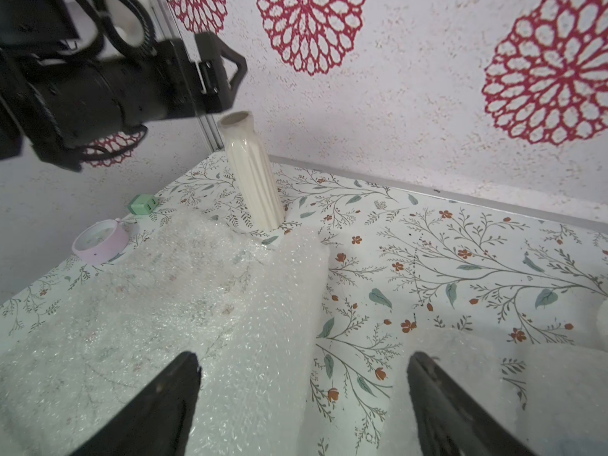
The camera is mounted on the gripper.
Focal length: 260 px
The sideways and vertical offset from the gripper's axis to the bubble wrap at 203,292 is 6.1 in left and 6.9 in down.
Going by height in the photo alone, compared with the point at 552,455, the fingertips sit higher.
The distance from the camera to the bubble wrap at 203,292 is 15.3 in.
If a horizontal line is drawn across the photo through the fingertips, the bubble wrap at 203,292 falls above it.
